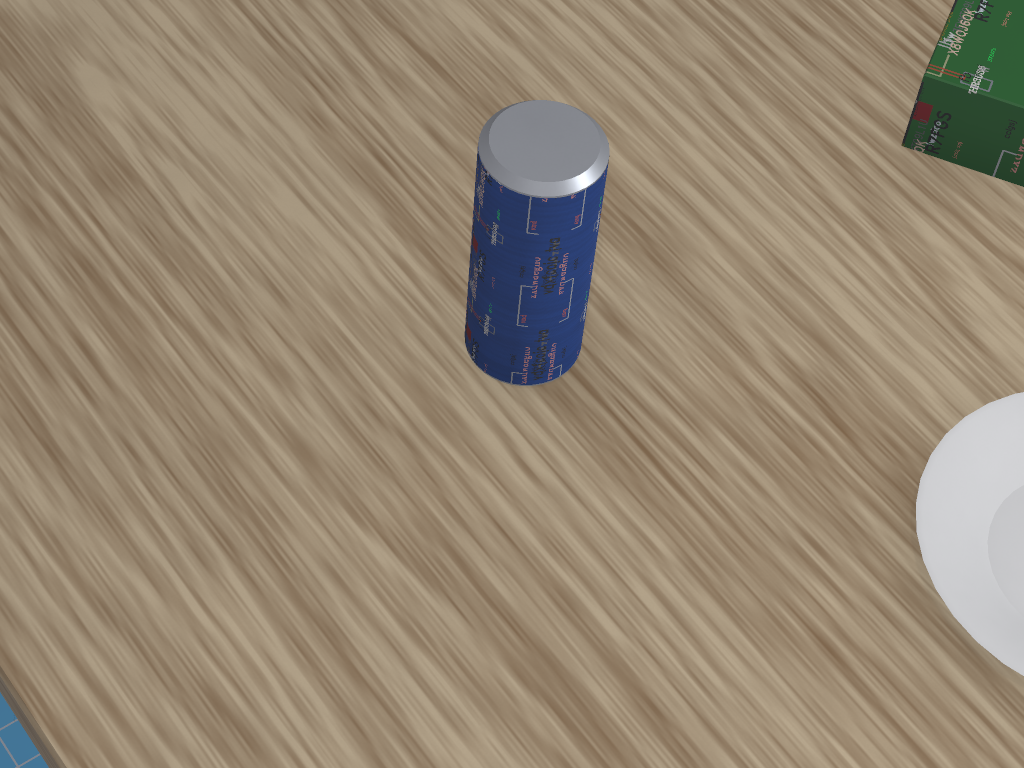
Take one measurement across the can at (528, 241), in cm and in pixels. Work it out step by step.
Real size: about 5.1 cm
Opposite edges: (472, 235), (594, 250)
Size in pixels = sqrt((594 - 472)^2 + (250 - 235)^2) = 123 px
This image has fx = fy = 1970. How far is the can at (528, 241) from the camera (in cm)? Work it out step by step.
Distance = focal length * real size / size in pixels = 1970 * 5.1 / 123 = 81.7 cm
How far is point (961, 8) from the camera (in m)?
0.976
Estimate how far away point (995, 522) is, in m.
0.851
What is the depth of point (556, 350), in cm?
86.3
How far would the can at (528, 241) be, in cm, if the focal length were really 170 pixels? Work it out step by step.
Distance = focal length * real size / size in pixels = 170 * 5.1 / 123 = 7.0 cm
